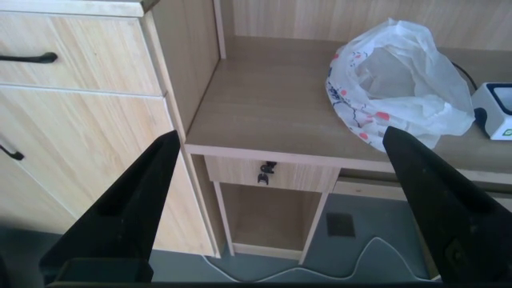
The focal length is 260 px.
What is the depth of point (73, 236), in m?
0.073
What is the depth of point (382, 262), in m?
1.002
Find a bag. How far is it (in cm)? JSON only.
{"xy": [397, 86], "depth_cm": 61.4}
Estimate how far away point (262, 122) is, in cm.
54.2
